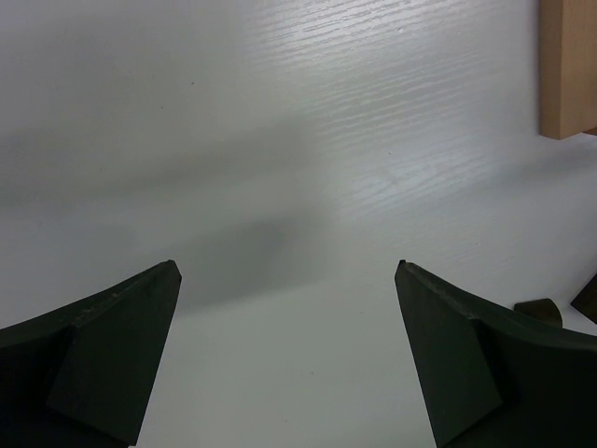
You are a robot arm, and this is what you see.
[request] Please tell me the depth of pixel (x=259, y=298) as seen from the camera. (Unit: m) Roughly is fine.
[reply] 0.23 m.
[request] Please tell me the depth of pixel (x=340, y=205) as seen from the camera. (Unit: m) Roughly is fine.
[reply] 0.21 m.
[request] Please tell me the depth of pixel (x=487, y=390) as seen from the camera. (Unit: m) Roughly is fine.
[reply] 0.08 m.
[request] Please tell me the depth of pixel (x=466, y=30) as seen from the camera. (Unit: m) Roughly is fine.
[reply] 0.18 m.
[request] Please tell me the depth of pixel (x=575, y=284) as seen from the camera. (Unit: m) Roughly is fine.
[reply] 0.27 m.
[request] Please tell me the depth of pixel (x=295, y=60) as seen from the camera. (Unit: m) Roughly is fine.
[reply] 0.17 m.
